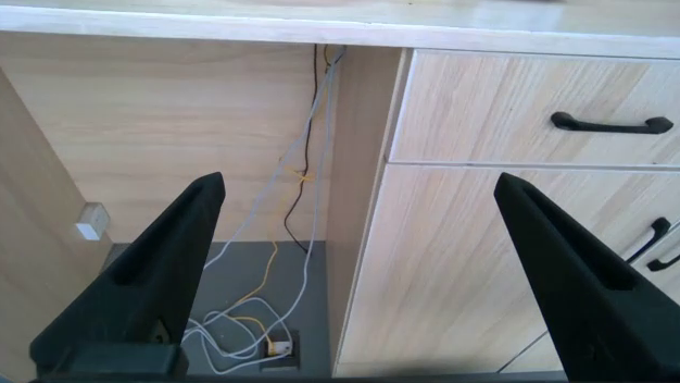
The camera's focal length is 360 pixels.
Please verify whether the lens is less than 30 centimeters from the spot at pixel [489, 177]. (Y/N)
N

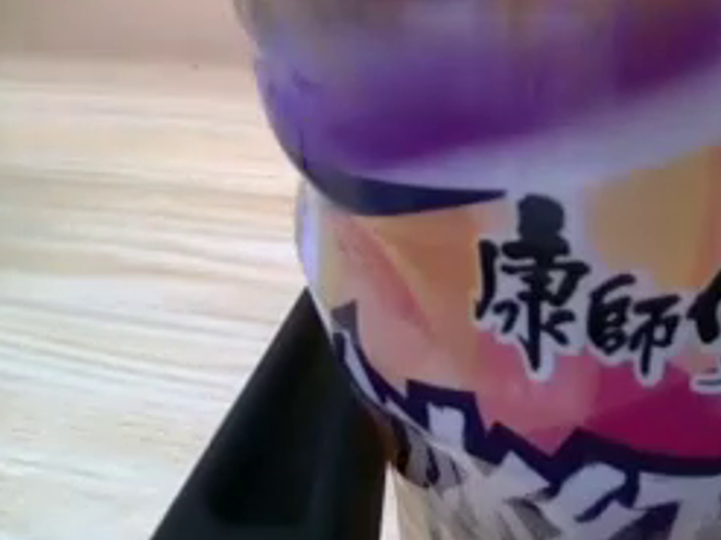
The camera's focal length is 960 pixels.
Please verify whether the lens is less than 20 centimeters from the spot at pixel [59, 401]. (Y/N)
N

